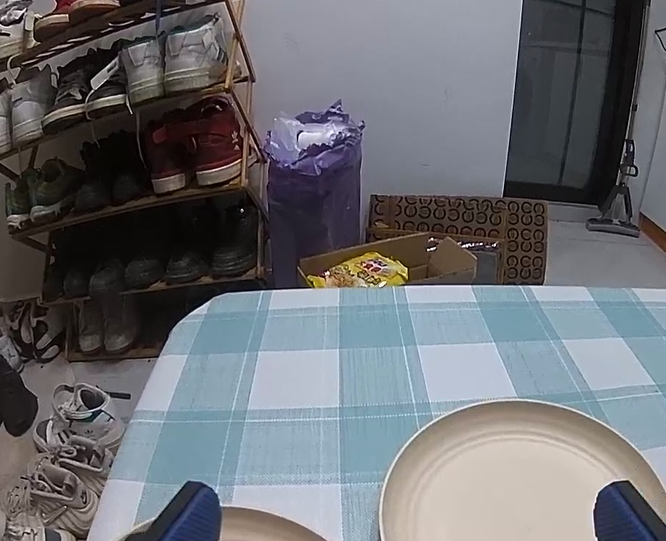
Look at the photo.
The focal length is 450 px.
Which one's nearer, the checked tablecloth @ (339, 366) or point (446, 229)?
the checked tablecloth @ (339, 366)
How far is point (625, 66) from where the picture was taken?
1467 millimeters
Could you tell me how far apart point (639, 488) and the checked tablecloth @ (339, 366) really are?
268 millimeters
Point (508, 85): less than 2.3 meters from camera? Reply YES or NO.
YES
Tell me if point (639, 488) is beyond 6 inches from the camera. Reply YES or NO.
YES
